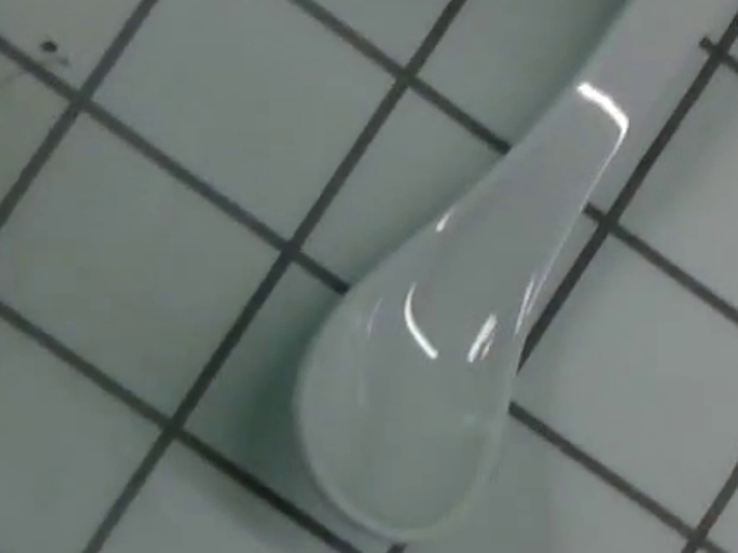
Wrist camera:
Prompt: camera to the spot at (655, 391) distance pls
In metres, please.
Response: 0.313 m

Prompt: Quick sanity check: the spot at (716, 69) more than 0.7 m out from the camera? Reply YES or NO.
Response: NO

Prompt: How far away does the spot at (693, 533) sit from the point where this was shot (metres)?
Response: 0.311 m

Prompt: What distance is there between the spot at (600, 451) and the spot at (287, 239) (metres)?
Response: 0.074 m

